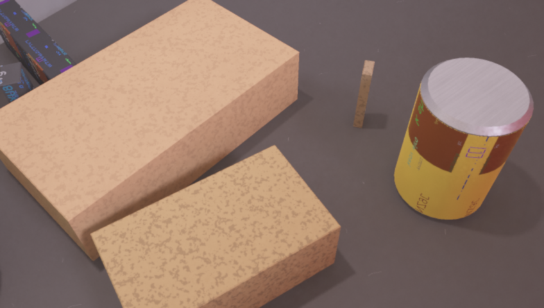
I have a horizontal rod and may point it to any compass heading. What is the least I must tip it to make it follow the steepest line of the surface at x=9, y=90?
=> 90°
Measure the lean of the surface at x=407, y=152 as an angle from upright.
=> 0°
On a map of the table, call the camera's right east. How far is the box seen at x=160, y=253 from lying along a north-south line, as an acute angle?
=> 59°
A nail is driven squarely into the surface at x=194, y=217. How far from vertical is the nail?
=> 0°
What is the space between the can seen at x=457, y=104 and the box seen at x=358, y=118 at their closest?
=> 4.8 cm
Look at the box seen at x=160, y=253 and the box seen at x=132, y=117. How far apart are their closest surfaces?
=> 1.5 cm
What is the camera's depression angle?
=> 51°
